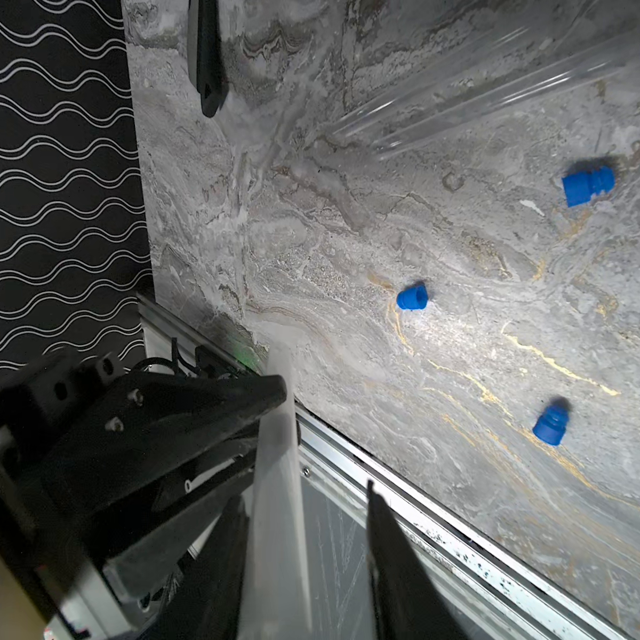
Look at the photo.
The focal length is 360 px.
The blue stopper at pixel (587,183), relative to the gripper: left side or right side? It's right for the blue stopper at pixel (587,183).
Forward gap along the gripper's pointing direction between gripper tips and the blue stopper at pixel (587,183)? Around 13.1cm to go.
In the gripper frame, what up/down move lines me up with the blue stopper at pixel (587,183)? Shift 6.2cm up.
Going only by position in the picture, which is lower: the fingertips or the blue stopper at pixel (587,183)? The fingertips are lower in the picture.
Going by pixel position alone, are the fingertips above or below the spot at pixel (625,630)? The fingertips appear above the spot at pixel (625,630) in the picture.
